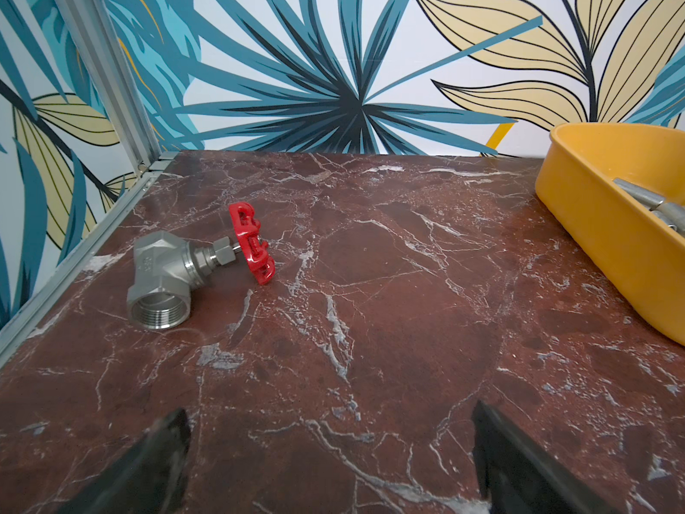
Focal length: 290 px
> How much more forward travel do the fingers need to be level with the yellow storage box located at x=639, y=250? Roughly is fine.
roughly 13 cm
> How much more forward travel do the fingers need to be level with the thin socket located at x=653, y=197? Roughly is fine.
roughly 24 cm
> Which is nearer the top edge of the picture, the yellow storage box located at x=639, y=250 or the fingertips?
the yellow storage box located at x=639, y=250
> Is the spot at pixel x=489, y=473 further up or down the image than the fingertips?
down
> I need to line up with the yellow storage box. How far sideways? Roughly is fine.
23 cm right
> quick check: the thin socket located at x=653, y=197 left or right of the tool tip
right
